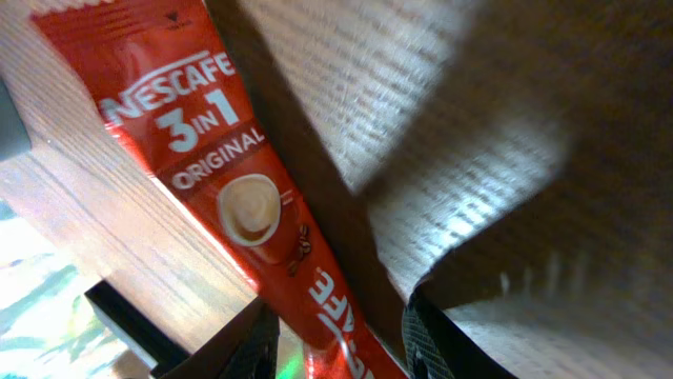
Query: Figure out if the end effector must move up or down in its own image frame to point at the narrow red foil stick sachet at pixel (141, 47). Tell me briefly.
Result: Should be up.
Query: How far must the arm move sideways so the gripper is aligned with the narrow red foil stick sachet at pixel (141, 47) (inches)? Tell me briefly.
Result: Just about 1.5 inches left.
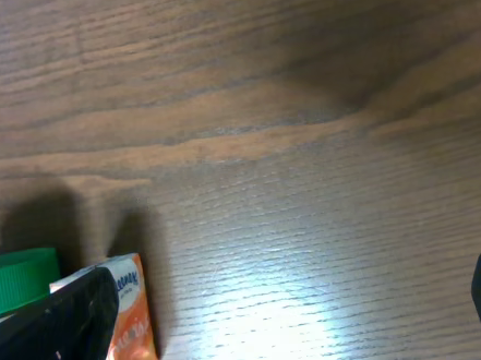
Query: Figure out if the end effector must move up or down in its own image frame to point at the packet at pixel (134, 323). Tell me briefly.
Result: Should be down.
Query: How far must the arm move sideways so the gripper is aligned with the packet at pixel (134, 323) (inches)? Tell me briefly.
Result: Just about 3.5 inches left.
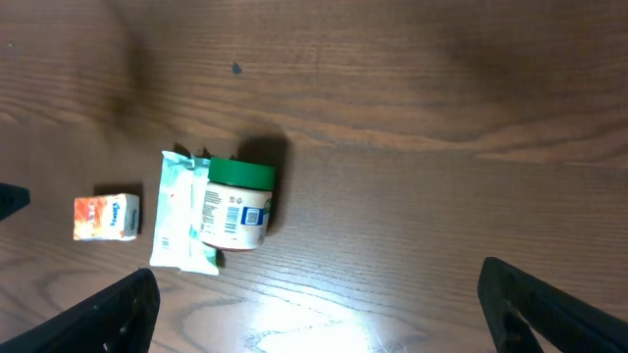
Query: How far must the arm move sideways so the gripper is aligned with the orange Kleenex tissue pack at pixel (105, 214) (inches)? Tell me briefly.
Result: Just about 9.3 inches left.
